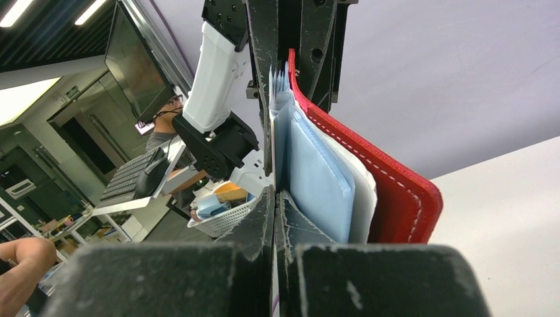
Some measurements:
<question>What distance is the surface at (95, 69) from the camera at in inches?</question>
<answer>Around 177.2 inches.</answer>
<question>Which sits in front relative to the camera, the surface at (419, 216) or the surface at (527, 168)?</question>
<answer>The surface at (419, 216).</answer>
<question>Which is closer: the surface at (204, 183), the surface at (84, 49)?</question>
<answer>The surface at (204, 183).</answer>
<question>Measure how far the surface at (84, 49) and the surface at (164, 76) are from each other. I need it in inches.</question>
<answer>Around 169.9 inches.</answer>
<question>Do you think the surface at (197, 110) or the surface at (164, 76) is closer to the camera?</question>
<answer>The surface at (197, 110).</answer>
<question>Taking depth into account, what's the distance between the surface at (197, 110) and the surface at (527, 168) in inches?</question>
<answer>Around 25.0 inches.</answer>
<question>how far is the surface at (95, 69) from the surface at (419, 216) in real life
I need it in inches.</question>
<answer>Around 216.7 inches.</answer>
